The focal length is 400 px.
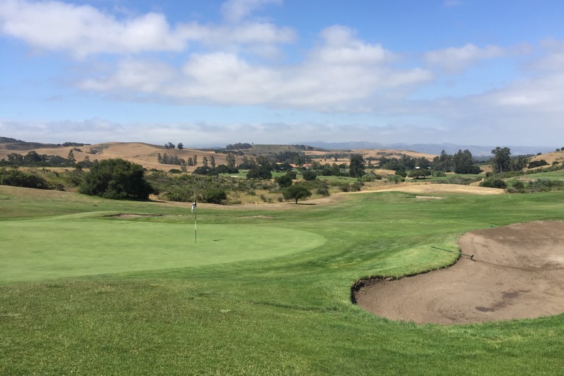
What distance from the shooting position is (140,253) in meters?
19.5

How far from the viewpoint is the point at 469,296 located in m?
13.5

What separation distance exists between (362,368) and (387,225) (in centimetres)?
2672

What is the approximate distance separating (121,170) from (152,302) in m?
49.5

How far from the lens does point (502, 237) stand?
68.4 feet

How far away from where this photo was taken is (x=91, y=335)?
752 centimetres

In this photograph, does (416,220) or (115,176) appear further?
(115,176)

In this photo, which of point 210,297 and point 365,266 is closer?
point 210,297

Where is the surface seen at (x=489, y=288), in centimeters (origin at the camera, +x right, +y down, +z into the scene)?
(739, 359, 1432)

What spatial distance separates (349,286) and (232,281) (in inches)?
162

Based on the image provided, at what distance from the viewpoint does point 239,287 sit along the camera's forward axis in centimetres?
1326

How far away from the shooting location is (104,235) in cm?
2314

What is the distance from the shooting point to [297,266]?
60.0 ft

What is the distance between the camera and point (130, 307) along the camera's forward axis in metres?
9.56

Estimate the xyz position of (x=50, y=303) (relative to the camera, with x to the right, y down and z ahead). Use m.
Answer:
(-5.52, 2.76, 9.57)

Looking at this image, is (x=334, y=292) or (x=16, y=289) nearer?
(x=16, y=289)

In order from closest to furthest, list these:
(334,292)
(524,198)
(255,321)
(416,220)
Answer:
1. (255,321)
2. (334,292)
3. (416,220)
4. (524,198)

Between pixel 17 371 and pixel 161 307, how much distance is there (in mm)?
3961

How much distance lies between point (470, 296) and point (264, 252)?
10.2 metres

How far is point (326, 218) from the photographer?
148ft

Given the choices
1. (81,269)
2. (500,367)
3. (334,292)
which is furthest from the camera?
(81,269)

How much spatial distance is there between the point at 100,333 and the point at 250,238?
55.0 ft

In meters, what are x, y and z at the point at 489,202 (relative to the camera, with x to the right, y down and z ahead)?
(25.27, 1.71, 48.81)
